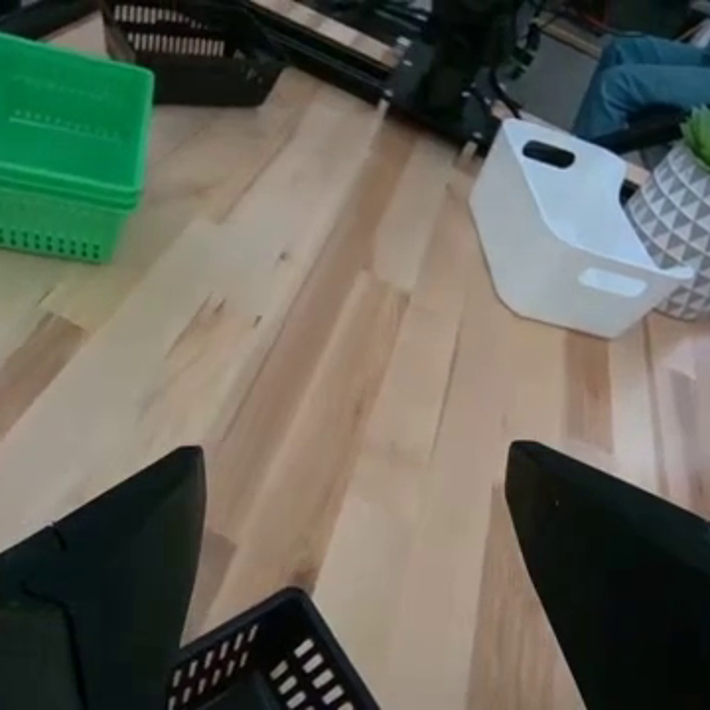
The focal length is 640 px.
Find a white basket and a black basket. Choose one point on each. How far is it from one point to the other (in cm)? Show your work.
White basket: pixel (576, 275), depth ≈ 49.8 cm
Black basket: pixel (200, 60), depth ≈ 56.0 cm
Gap in the image plane ≈ 36.3 cm
Depth gap = 56.0 - 49.8 = 6.2 cm
Straight-line distance = √(gap in the image plane² + depth gap²) = √(36.3² + 6.2²) = 36.8 cm
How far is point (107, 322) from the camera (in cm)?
39.4
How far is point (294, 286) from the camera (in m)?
0.472
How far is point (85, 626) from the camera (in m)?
0.062
